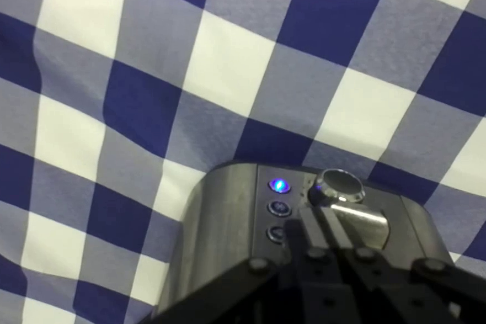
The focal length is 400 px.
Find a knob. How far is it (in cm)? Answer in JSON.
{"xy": [336, 188], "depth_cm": 19.8}
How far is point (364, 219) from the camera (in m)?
0.190
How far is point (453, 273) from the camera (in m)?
0.118
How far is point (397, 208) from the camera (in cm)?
21.9
